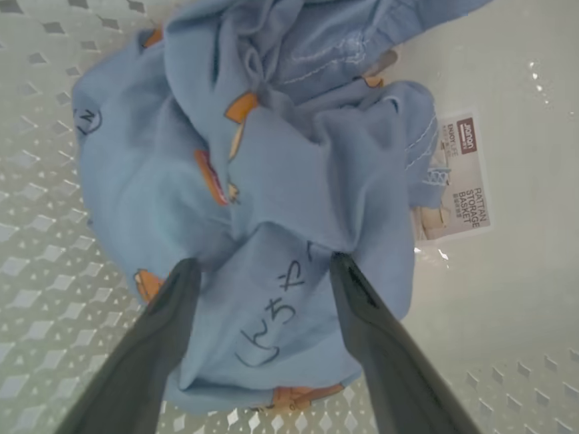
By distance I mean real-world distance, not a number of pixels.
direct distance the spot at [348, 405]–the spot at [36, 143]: 7.7 in
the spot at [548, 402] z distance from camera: 6.0 in
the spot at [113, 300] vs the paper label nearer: the spot at [113, 300]
